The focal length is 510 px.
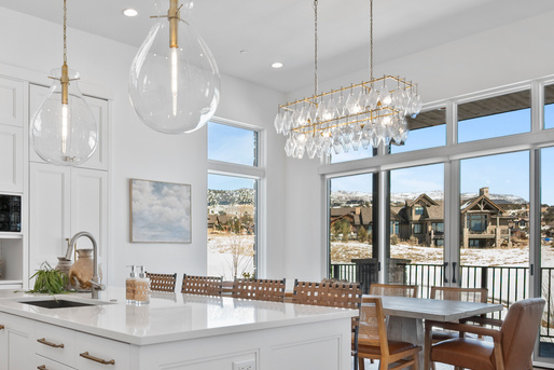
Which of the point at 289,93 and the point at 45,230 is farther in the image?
the point at 289,93

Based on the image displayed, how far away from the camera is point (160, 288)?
13.3 feet

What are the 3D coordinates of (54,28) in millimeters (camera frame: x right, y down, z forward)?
(-2302, -1602, 5175)

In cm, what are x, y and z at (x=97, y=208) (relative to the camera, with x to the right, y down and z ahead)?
(-186, 24, 507)

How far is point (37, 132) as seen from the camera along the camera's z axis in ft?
8.75

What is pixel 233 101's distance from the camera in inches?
275

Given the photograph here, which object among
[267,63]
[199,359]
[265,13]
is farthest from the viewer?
[267,63]

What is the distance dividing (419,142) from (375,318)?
11.4 feet

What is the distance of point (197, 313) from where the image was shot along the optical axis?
1.98 m

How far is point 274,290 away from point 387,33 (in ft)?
12.7

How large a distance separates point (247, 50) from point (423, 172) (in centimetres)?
250

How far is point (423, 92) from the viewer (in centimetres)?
640

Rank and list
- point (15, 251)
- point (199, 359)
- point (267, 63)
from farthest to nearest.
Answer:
point (267, 63), point (15, 251), point (199, 359)

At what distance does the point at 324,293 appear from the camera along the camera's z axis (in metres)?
2.71

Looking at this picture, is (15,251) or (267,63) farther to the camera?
(267,63)

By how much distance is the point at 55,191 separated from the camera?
15.5 ft

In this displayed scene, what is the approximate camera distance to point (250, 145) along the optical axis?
7347 millimetres

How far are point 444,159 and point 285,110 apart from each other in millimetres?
2234

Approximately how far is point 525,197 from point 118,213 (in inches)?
166

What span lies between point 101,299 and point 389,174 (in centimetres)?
481

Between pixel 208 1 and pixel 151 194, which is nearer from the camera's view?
pixel 208 1

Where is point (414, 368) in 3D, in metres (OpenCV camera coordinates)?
(0.98, 1.34, 3.79)

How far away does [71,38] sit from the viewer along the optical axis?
534 centimetres
